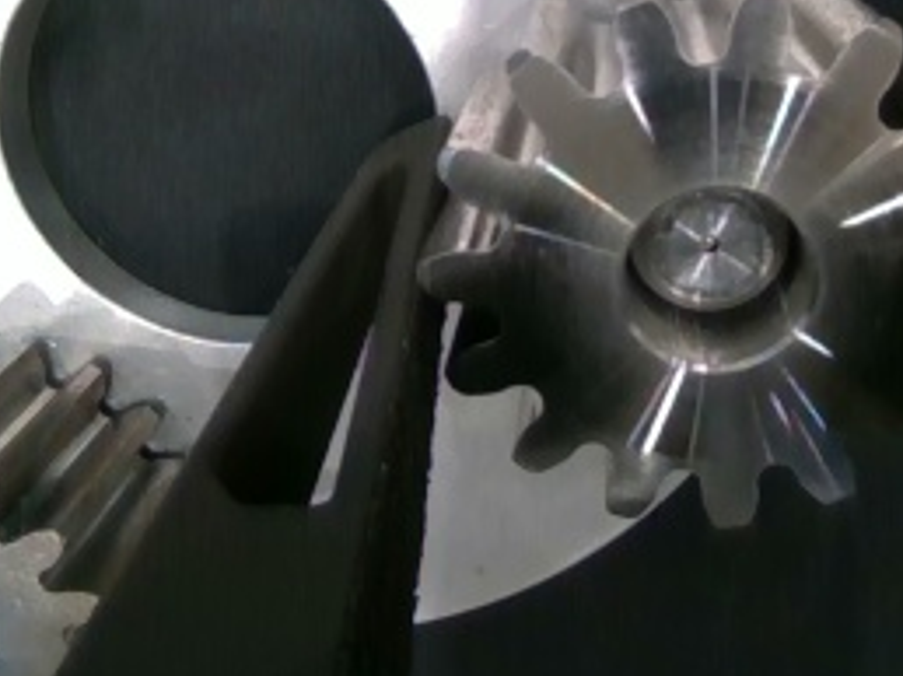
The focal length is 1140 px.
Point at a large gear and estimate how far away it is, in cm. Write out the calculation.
Location: (698, 253)
Endpoints: (544, 466), (874, 18)
Apparent size = √((874 - 544)² + (466 - 18)²) = 556 px
True size ≈ 4.6 cm
Distance from the camera = focal length · true size / apparent size = 1140 · 4.6 / 556 = 9.4 cm
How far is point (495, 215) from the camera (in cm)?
9.3
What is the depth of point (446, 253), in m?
0.094
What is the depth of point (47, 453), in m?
0.123
